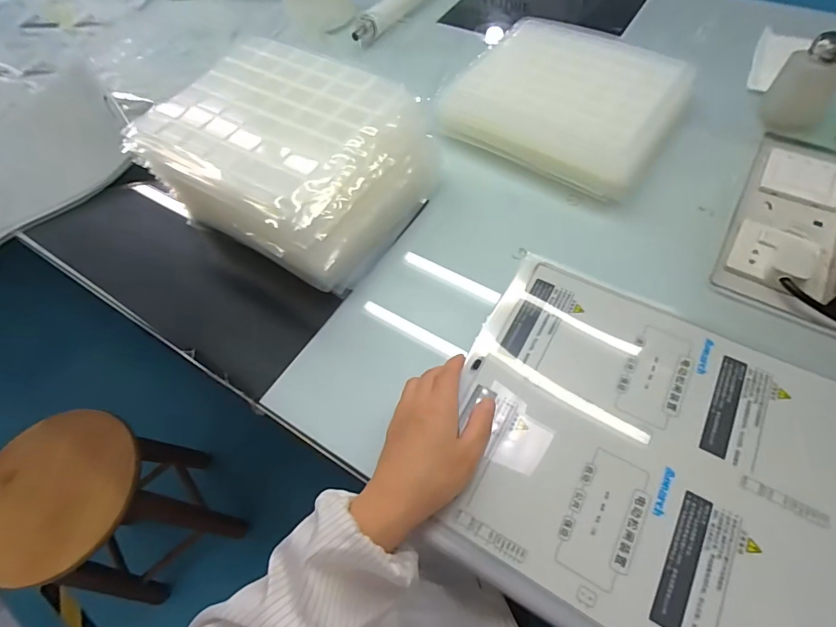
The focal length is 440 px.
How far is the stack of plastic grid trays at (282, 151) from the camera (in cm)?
55.8
